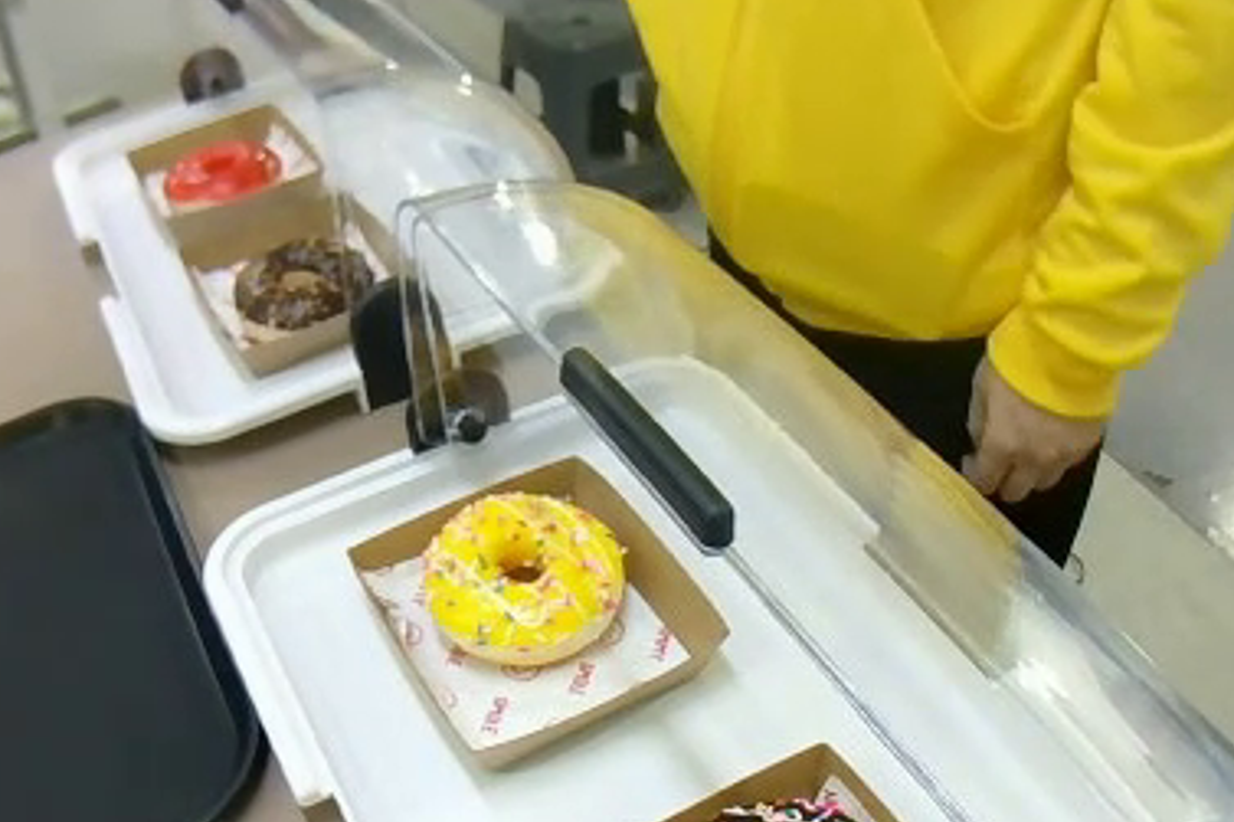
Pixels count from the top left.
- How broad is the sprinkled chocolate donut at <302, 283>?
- Approx. 8.9 cm.
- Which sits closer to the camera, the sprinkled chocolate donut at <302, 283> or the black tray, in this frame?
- The black tray.
